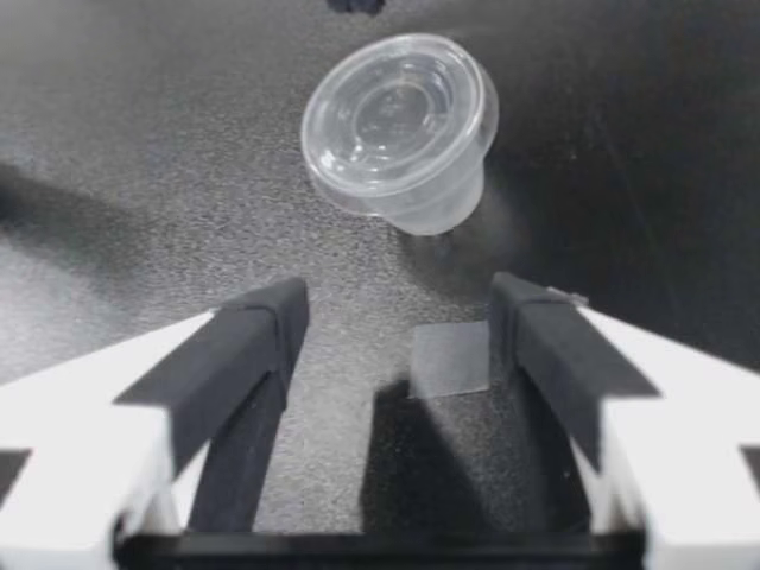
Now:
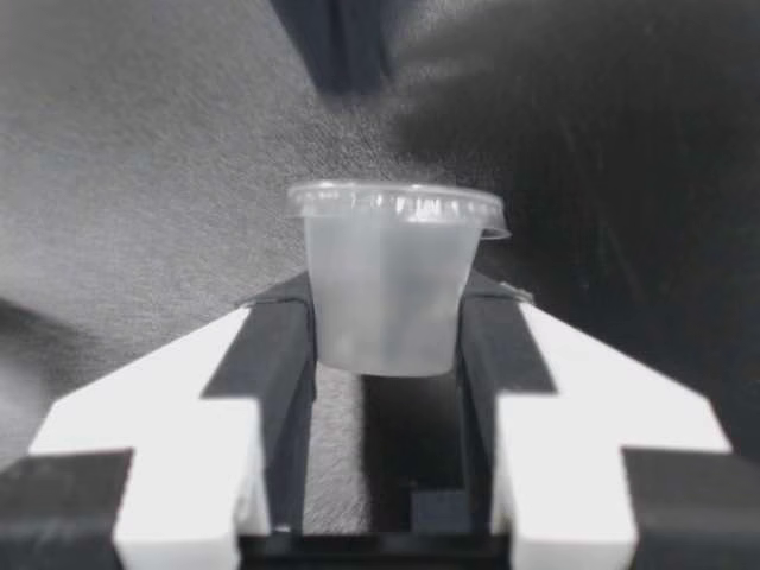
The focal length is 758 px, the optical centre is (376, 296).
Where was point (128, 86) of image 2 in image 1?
[190, 17]
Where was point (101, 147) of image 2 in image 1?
[163, 67]
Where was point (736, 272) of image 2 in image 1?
[701, 140]
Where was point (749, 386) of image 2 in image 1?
[706, 227]
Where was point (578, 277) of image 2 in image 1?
[567, 149]
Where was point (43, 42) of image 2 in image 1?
out of view
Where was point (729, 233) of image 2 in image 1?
[696, 110]
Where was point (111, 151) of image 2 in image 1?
[172, 69]
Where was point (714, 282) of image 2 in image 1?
[681, 148]
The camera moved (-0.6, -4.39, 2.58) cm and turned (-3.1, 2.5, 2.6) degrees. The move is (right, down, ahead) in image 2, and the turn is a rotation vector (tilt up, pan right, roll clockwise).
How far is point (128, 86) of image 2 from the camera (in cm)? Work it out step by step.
Same point in image 1: (190, 17)
Lens distortion: small
Without the rotation = (190, 17) rotated by (3.1, -2.5, -2.6) degrees = (136, -24)
Parallax in y = -24 - 86 = -110 px
Pixels from centre = -24 - 296 = -320 px
Depth = (focal length * move down - pixels from centre * move ahead) / parallax = (758 * (-4.39) - (-320) * 2.58) / (-110) = (-3327.62 - (-825.6)) / (-110) = -2502.02 / (-110) = 22.7 cm
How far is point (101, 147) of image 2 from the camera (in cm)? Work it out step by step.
Same point in image 1: (163, 67)
Lens distortion: small
Without the rotation = (163, 67) rotated by (3.1, -2.5, -2.6) degrees = (111, 29)
Parallax in y = 29 - 147 = -118 px
Pixels from centre = 29 - 296 = -267 px
Depth = (focal length * move down - pixels from centre * move ahead) / parallax = (758 * (-4.39) - (-267) * 2.58) / (-118) = (-3327.62 - (-688.86)) / (-118) = -2638.76 / (-118) = 22.4 cm
